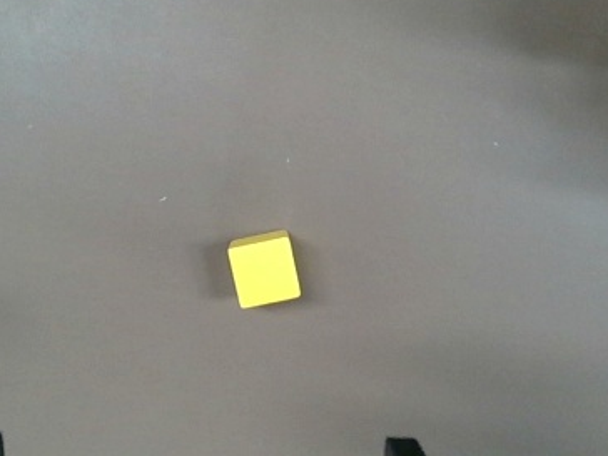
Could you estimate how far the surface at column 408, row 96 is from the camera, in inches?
Roughly 21.6 in.
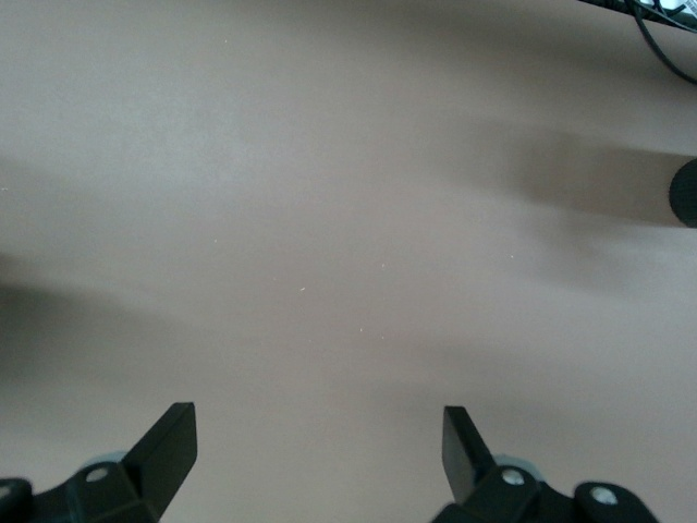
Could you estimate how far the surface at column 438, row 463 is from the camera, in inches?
Roughly 23.2 in.
